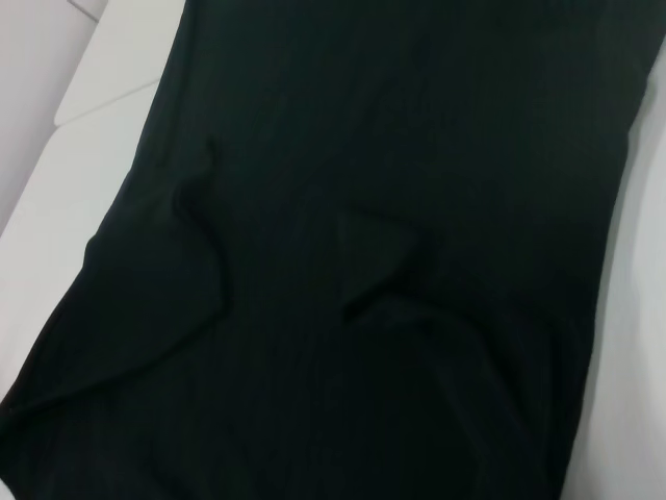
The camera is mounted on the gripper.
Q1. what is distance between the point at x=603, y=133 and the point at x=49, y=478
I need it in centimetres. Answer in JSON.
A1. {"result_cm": 40.0}

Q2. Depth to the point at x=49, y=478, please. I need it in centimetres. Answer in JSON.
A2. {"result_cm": 42.8}

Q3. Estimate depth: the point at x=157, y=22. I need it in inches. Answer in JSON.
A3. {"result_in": 27.9}

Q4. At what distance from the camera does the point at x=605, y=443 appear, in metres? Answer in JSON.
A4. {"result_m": 0.205}

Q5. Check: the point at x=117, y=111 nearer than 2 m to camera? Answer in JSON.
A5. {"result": true}

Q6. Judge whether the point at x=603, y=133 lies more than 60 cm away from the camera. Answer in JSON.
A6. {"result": false}

